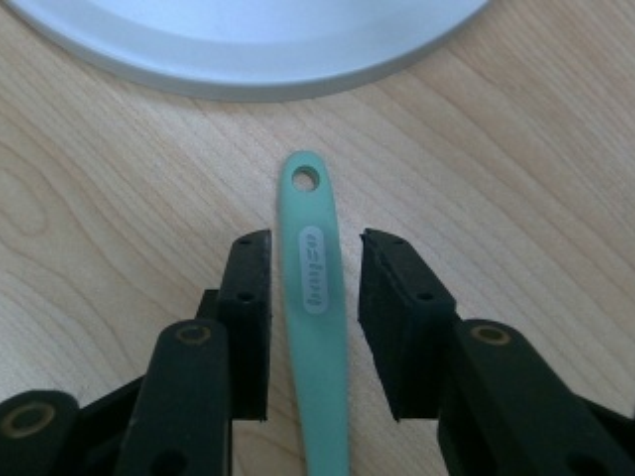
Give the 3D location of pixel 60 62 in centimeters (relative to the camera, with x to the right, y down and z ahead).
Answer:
(-7.7, -5.3, 12.3)

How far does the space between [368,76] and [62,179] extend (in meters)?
0.10

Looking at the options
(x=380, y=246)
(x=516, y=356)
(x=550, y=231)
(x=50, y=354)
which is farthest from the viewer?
(x=550, y=231)

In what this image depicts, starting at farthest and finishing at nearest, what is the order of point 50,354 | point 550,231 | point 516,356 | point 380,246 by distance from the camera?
point 550,231
point 50,354
point 380,246
point 516,356

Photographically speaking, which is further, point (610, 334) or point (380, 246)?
point (610, 334)

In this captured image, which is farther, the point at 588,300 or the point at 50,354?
the point at 588,300

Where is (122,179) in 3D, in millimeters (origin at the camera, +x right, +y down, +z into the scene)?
(-58, -17, 124)

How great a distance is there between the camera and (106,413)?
0.200 ft

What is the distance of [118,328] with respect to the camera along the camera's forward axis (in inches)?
4.79

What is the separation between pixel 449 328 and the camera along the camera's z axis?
75 mm

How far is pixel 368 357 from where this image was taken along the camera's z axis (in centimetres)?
13.2

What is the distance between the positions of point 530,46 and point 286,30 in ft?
0.26

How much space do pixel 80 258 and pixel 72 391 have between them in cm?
3.9

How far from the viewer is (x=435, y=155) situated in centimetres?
13.7

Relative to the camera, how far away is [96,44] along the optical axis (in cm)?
11.5

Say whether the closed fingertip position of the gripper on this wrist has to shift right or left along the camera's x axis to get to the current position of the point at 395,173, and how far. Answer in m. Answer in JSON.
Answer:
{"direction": "right", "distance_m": 0.025}

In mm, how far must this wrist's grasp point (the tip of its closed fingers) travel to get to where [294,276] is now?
12

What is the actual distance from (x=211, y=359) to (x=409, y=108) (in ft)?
0.34

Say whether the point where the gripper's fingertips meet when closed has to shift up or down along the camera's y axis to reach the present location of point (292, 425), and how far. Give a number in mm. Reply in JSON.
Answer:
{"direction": "down", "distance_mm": 47}

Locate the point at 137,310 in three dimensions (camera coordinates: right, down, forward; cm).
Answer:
(-5.3, 2.1, 12.3)

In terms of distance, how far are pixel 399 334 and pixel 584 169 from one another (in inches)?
4.06

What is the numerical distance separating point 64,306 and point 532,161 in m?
0.15

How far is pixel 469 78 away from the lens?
0.458ft

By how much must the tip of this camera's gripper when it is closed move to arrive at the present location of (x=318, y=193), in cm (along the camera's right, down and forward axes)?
(0.1, -2.1, 1.3)

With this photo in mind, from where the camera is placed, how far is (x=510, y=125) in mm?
141

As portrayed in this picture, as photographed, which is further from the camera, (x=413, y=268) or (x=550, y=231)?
(x=550, y=231)

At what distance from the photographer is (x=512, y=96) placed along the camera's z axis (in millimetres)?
141
